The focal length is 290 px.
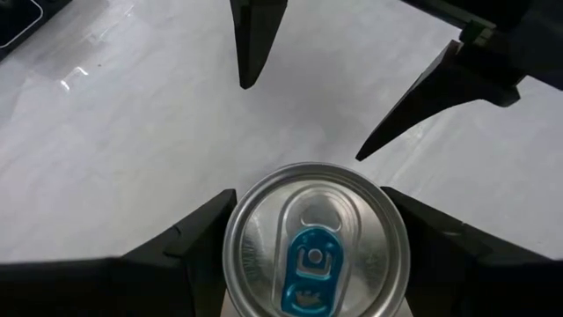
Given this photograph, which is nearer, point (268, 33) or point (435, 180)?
point (268, 33)

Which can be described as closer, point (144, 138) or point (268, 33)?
point (268, 33)

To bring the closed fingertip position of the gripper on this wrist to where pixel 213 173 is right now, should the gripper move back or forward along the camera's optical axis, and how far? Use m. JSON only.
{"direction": "forward", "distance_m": 0.106}

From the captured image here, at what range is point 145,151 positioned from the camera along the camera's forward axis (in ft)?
0.700

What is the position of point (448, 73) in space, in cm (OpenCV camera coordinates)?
(6.7, -3.4, 11.4)

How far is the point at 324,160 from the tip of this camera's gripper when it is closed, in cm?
11.7

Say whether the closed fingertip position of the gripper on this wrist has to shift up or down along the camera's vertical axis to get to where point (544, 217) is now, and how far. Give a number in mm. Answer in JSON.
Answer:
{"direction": "down", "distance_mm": 29}

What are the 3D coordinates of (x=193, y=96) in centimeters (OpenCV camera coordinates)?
(-6.8, -4.8, 22.1)

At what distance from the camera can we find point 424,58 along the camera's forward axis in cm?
23.9

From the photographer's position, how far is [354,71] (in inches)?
9.18

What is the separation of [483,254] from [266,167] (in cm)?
16.5

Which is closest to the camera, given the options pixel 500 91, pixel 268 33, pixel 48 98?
pixel 500 91

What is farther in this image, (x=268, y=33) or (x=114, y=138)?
(x=114, y=138)

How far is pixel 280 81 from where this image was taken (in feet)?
0.747

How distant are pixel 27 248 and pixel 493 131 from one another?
1.201 ft

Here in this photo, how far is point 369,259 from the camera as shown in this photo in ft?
0.263

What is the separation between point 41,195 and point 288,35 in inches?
8.72

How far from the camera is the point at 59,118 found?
0.694ft

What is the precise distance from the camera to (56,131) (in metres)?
0.210

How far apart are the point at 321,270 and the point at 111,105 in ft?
0.685

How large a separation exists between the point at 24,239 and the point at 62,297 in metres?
0.230

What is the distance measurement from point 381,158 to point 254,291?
175 mm

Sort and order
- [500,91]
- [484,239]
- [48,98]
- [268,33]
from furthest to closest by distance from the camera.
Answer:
[48,98], [268,33], [500,91], [484,239]

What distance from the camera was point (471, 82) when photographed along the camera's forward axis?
0.364ft

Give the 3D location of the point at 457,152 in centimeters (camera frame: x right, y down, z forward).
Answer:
(14.3, -0.5, 23.1)

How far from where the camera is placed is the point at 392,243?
3.19 inches

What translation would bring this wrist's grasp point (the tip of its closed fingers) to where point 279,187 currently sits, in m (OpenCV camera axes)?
(-0.011, -0.010, -0.023)
